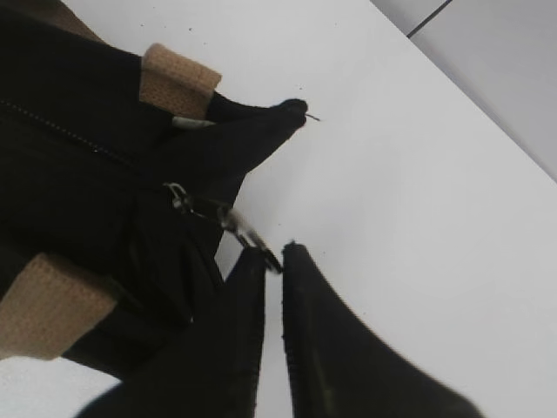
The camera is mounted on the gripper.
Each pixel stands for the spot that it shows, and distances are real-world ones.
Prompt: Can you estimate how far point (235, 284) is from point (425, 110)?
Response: 34.6 cm

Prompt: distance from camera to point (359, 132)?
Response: 37.0 cm

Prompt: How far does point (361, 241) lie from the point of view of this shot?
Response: 35.4 cm

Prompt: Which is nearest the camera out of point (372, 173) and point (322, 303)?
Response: point (322, 303)

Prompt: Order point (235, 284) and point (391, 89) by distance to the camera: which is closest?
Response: point (235, 284)

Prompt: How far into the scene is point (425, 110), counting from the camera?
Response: 39.5 cm

